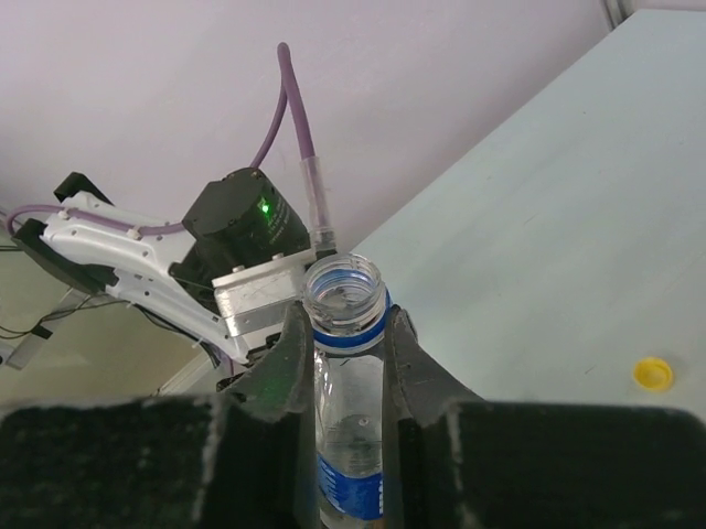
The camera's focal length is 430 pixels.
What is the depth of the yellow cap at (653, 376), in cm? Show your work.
True size ≈ 3.0 cm
Edges: (653, 357), (653, 390)
Apparent size = 390 − 357 = 33 px
Depth = focal length × true size ÷ apparent size = 430 × 3.0 ÷ 33 = 39.1 cm
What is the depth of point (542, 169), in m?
0.645
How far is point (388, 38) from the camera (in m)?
0.716
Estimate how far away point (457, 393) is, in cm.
7.7
